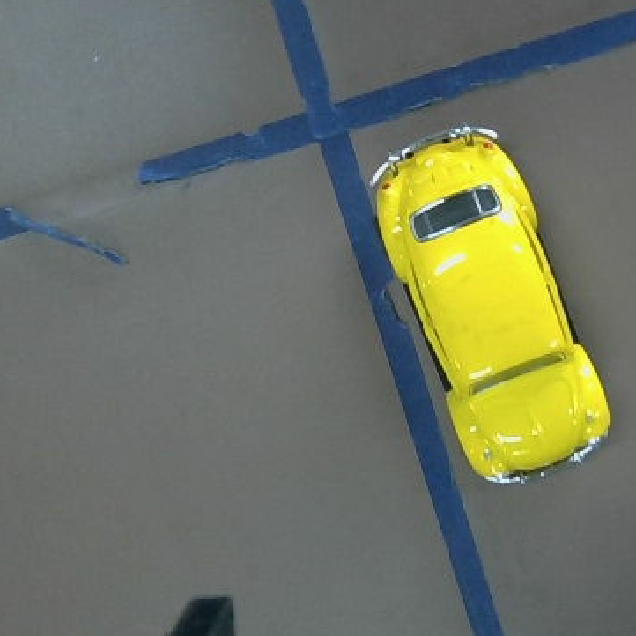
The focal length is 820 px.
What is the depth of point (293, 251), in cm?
27.1
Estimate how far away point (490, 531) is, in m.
0.284
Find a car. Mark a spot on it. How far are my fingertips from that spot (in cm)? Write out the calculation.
Where the fingertips would meet: at (477, 612), depth ~ 16.0 cm
Car: at (455, 210), depth ~ 23.8 cm
Forward = object depth - fingertip depth = 23.8 - 16.0 = 7.8 cm
Right of the fingertips ~ -0.1 cm
Down from the fingertips ~ -8.9 cm
Distance = sqrt(forward**2 + right**2 + down**2) = sqrt(7.8**2 + (-0.1)**2 + (-8.9)**2) = 11.8 cm
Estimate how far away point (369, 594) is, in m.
0.288
